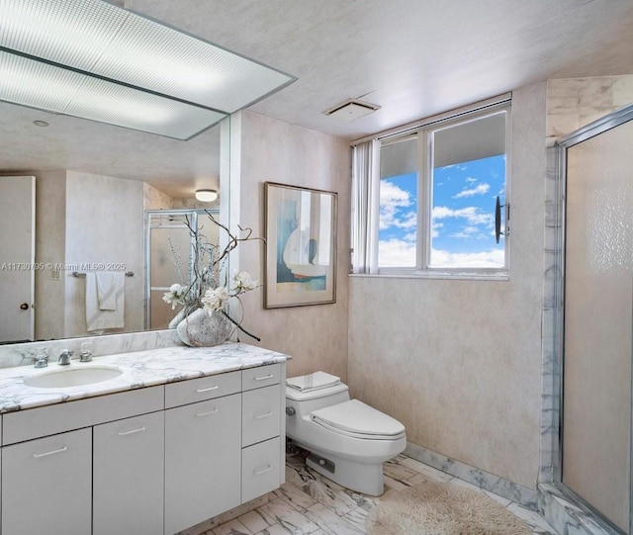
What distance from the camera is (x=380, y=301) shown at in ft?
9.55

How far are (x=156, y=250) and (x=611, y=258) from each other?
2.30m

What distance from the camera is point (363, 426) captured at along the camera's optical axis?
2.20 meters

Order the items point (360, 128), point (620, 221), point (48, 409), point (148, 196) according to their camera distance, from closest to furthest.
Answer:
point (48, 409) → point (620, 221) → point (148, 196) → point (360, 128)

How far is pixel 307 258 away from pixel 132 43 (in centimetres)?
164

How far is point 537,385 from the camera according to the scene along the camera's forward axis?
212 centimetres

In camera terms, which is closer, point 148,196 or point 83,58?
point 83,58

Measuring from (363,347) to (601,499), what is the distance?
1.62 metres

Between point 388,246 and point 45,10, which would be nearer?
point 45,10

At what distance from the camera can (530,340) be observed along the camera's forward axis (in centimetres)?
214

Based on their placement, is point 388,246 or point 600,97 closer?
point 600,97

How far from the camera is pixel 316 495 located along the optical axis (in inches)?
87.9

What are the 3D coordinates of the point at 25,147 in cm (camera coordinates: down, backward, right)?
(-57, -187, -138)

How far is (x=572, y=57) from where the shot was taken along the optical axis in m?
1.83

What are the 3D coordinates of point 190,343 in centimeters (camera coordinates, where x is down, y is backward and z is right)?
(44, -226, -73)

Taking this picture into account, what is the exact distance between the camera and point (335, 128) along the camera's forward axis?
2.84 m

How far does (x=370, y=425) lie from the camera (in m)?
2.21

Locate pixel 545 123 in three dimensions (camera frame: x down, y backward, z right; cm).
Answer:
(-77, -209, 122)

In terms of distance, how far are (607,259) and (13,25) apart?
2699 mm

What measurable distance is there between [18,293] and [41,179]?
1.81 ft

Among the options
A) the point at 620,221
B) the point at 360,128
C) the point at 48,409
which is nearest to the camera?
the point at 48,409

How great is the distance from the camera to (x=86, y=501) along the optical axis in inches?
58.2

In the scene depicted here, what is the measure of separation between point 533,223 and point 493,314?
22.0 inches
